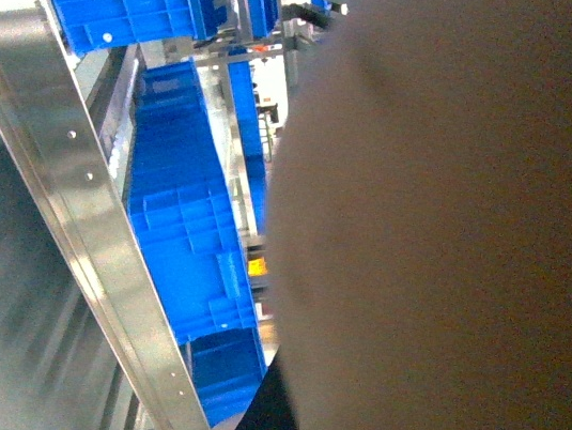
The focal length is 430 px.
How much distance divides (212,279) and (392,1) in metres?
0.723

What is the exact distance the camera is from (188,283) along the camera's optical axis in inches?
29.59

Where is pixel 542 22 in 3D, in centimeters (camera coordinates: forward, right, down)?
(4.8, 2.9, -2.2)

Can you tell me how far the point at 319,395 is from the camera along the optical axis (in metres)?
0.066

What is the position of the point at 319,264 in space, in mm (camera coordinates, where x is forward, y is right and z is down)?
(62, 5, 7)

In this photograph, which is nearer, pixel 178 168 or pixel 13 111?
pixel 13 111

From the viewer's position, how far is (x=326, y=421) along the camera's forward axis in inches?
2.60

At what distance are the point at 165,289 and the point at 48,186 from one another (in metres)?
0.275

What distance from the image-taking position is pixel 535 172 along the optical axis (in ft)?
0.149

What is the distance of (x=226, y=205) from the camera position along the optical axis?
2.280 feet

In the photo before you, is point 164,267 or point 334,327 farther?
point 164,267

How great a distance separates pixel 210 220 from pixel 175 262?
0.315ft

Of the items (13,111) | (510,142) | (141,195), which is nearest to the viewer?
(510,142)

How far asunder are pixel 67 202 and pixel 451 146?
59.7 cm

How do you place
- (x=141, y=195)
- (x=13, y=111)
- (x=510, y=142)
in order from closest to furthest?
(x=510, y=142), (x=13, y=111), (x=141, y=195)

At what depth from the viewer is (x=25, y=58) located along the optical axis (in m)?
0.499

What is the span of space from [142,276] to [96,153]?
0.597 ft

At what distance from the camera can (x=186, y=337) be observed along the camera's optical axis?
818 mm

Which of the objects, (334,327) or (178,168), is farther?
(178,168)

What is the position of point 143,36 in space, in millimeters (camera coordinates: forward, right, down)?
(570, -184, -231)

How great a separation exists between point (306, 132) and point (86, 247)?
0.610 m

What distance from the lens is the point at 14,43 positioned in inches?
19.28

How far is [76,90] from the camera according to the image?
0.491 m
